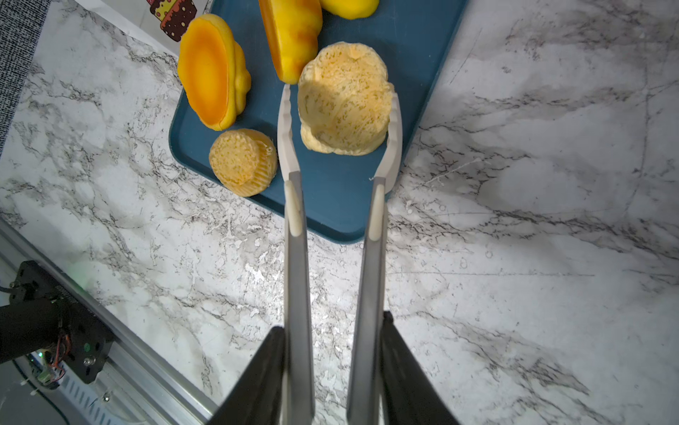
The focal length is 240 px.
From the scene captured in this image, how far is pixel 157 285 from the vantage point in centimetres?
30.5

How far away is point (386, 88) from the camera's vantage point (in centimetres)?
17.9

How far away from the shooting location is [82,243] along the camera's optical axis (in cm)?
34.4

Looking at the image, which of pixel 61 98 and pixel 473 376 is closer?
pixel 473 376

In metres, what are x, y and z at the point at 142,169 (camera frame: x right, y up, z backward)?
(-0.253, 0.046, -0.320)

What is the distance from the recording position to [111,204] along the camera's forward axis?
0.332 meters

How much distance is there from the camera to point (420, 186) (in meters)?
0.227

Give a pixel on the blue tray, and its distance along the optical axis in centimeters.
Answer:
(330,194), 24.5 centimeters

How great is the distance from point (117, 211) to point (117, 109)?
0.443 ft

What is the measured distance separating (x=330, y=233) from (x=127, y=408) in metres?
0.346

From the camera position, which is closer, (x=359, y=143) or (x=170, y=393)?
(x=359, y=143)

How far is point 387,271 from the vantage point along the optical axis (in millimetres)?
231

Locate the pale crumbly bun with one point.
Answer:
[343,99]

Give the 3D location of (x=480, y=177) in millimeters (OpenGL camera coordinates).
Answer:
(135, 24, -213)

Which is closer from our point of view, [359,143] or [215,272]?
[359,143]

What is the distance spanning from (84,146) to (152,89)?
14.2 centimetres

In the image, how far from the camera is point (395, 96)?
0.588 feet

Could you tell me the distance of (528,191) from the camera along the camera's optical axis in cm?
20.3

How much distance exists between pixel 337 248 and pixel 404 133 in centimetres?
12.4
